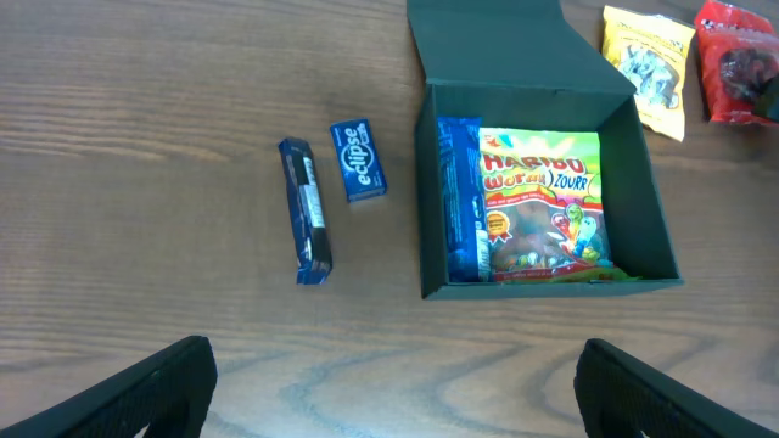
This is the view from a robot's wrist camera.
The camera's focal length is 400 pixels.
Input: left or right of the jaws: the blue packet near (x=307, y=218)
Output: left
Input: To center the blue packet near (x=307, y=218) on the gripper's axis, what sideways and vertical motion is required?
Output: 75 mm left, 80 mm down
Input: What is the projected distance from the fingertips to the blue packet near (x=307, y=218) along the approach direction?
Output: roughly 242 mm
